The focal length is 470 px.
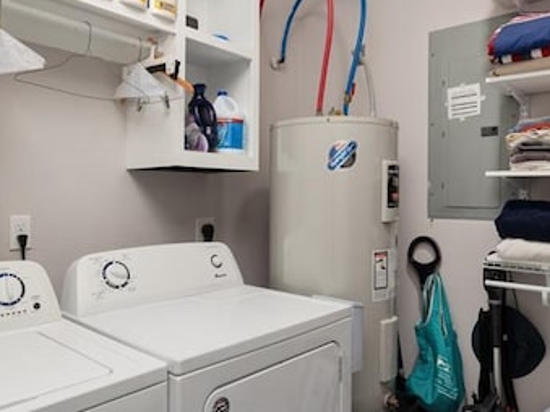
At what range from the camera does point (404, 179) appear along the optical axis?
2.30m

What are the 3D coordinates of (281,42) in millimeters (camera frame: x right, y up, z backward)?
(30, 899, -2569)

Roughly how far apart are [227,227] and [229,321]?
40.0 inches

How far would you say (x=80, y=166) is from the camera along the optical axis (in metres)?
1.66

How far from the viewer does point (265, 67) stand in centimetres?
251

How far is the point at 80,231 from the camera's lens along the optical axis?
1.67 m

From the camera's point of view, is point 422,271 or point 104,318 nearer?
point 104,318

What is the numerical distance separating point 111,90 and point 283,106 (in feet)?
3.57

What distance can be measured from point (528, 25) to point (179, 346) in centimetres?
153

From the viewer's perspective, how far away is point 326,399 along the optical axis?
140 centimetres

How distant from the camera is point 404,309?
227cm

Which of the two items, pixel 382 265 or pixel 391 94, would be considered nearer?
pixel 382 265

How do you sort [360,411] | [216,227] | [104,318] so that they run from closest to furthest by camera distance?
[104,318] < [360,411] < [216,227]

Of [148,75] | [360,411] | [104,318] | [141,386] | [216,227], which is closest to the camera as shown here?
[141,386]

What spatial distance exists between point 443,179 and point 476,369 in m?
0.85

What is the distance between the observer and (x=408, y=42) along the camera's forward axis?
2.28 metres

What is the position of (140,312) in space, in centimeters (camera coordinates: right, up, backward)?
(-40, -31, -137)

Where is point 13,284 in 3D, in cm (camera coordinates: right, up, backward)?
(-69, -21, -120)

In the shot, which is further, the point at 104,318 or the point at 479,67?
the point at 479,67

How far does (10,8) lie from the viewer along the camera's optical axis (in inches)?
52.4

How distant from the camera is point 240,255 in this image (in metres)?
2.37

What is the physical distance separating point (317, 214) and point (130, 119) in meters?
0.82

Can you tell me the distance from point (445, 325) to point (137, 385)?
153 cm
